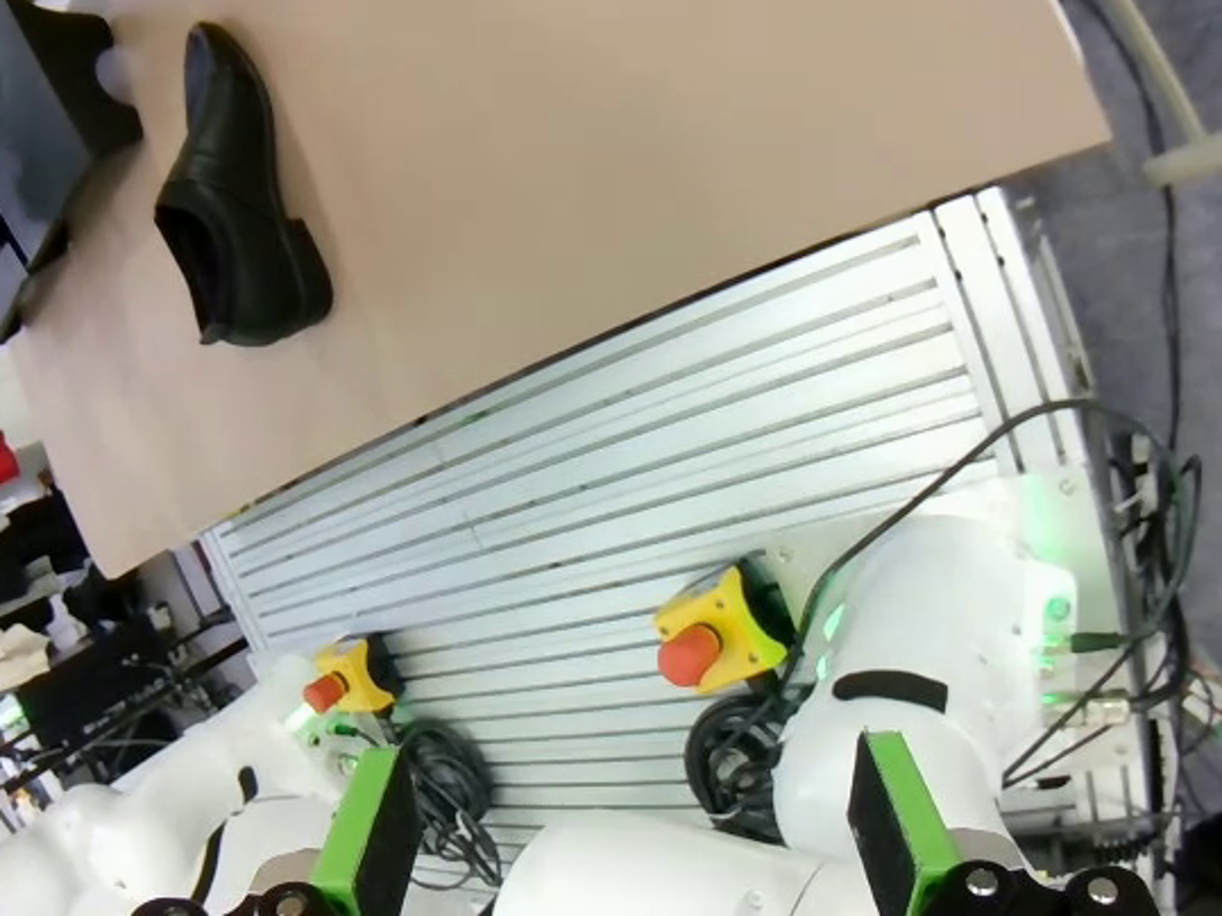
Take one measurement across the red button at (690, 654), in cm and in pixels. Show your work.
True size ≈ 4.8 cm
Edges: (667, 678), (713, 632)
Size in pixels = √((713 − 667)² + (678 − 632)²) = 65 px
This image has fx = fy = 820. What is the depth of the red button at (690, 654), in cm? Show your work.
Distance = focal length × true size ÷ size in pixels = 820 × 4.8 ÷ 65 = 60.6 cm
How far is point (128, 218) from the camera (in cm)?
66.1
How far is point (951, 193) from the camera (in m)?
0.347
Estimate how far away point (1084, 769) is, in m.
0.545
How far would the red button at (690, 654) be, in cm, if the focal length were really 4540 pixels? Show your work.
Distance = focal length × true size ÷ size in pixels = 4540 × 4.8 ÷ 65 = 335.3 cm
